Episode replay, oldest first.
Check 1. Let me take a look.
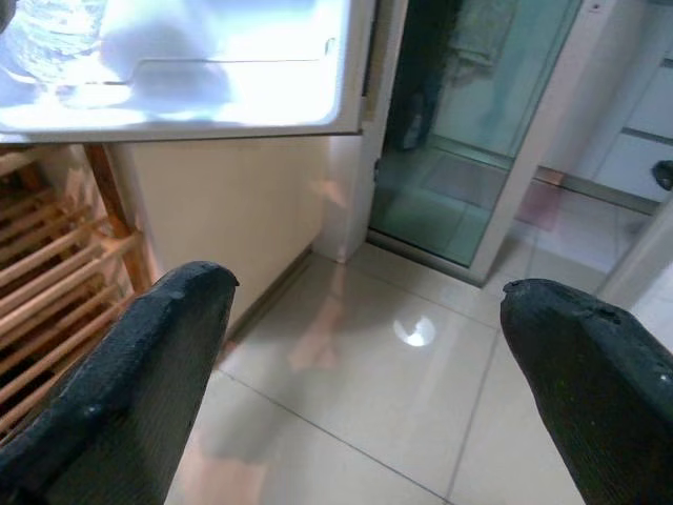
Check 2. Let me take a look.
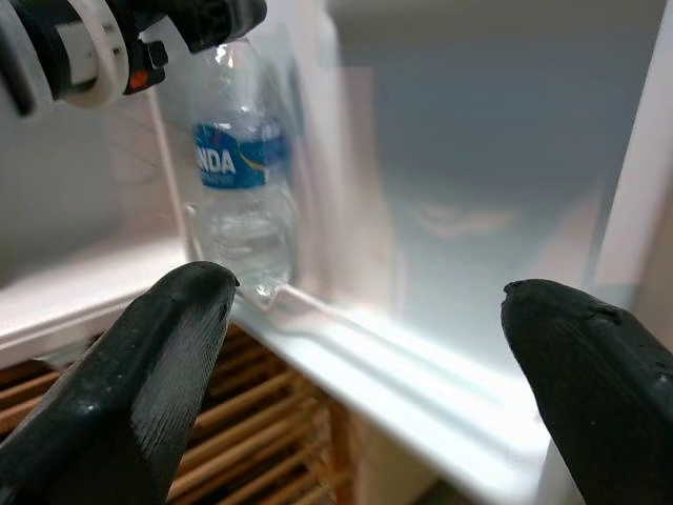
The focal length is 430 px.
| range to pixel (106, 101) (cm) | 21.1 |
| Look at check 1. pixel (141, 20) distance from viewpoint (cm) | 36.0 |
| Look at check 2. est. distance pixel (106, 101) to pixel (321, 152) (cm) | 15.9 |
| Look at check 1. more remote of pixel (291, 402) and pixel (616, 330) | pixel (291, 402) |
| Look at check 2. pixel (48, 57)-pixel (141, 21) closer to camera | pixel (48, 57) |
